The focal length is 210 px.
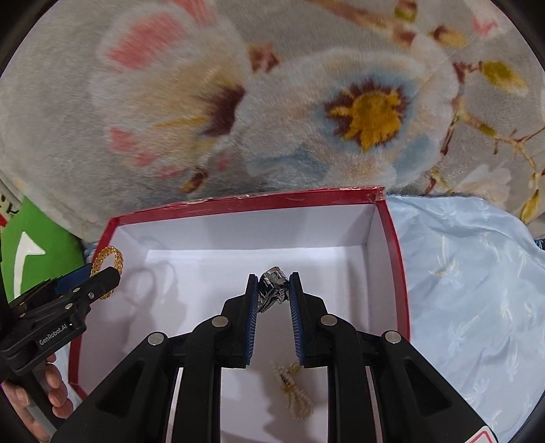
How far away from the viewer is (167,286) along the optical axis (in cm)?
25.4

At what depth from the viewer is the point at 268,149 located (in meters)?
0.194

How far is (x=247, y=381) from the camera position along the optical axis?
6.69 inches

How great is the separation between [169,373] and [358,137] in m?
0.204

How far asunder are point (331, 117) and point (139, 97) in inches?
6.48

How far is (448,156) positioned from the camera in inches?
6.68

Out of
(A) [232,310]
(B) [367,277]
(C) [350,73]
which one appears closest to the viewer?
(A) [232,310]

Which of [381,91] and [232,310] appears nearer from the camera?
[232,310]

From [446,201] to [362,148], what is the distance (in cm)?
16.2

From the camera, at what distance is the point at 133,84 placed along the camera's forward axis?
0.113 meters

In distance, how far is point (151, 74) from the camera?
0.360ft

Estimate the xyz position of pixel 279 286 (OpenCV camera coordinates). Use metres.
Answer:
(0.003, 0.034, 0.121)

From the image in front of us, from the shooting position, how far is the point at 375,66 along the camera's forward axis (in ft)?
0.338

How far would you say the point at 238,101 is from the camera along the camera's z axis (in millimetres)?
145

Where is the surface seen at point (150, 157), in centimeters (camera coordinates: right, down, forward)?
(-13.3, -7.8, 19.1)

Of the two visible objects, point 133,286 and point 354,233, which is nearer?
point 354,233

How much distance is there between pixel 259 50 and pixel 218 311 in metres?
0.249
